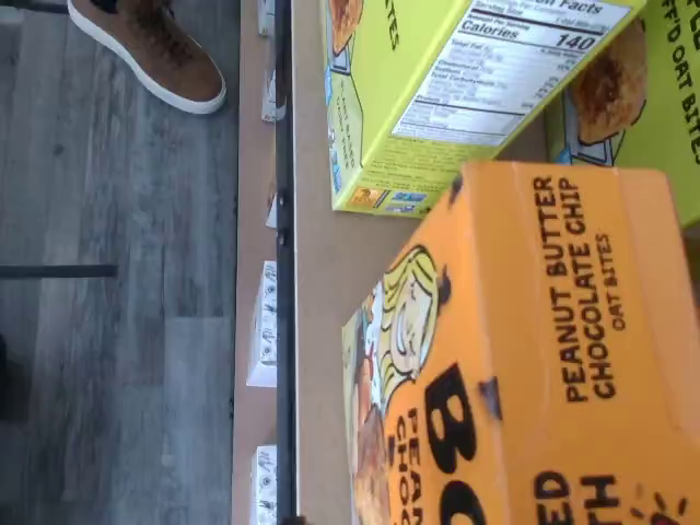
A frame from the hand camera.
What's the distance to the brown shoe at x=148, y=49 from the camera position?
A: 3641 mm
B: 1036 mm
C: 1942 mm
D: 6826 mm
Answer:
B
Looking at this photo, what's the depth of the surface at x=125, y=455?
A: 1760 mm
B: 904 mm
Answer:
B
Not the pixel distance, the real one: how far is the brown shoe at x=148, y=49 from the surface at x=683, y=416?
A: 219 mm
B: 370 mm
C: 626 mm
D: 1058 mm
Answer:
D
